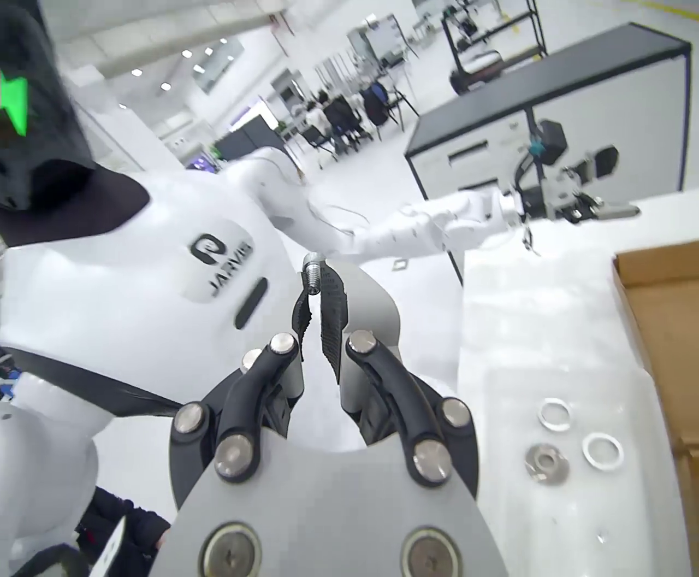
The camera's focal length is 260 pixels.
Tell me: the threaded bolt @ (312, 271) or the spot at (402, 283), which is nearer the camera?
The nearer one is the threaded bolt @ (312, 271).
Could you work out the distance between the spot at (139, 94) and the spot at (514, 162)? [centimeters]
657.8 cm
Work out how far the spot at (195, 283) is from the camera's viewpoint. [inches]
The camera is 9.7 in from the spot at (195, 283).
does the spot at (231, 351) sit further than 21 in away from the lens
no
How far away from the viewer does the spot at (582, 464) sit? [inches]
I'd estimate 12.9 in.
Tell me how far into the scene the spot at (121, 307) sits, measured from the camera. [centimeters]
22.2 cm, roughly.
